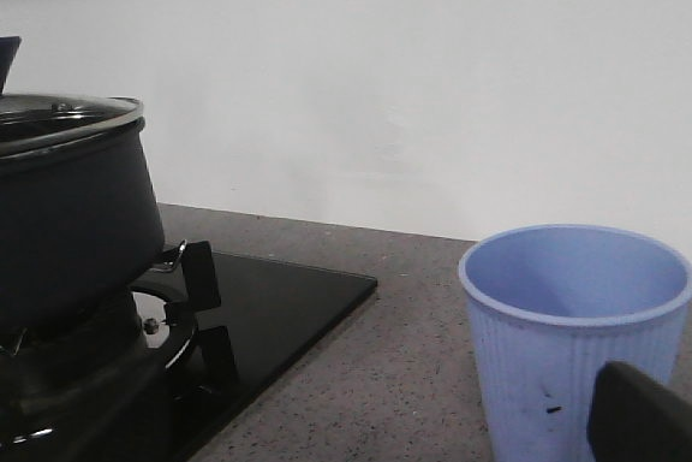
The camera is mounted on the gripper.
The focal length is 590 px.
**Question:** Answer left or right: which side of the hand is the pale blue ribbed cup on in the photo?
**Answer:** Right.

**Question:** What displacement of the lid knob at (9, 42), in camera-frame left/right, up/down and forward/back, would make it coincide with the pale blue ribbed cup at (567, 300)? No need to be exact.
**Answer:** 285 millimetres right, 134 millimetres down, 63 millimetres back.

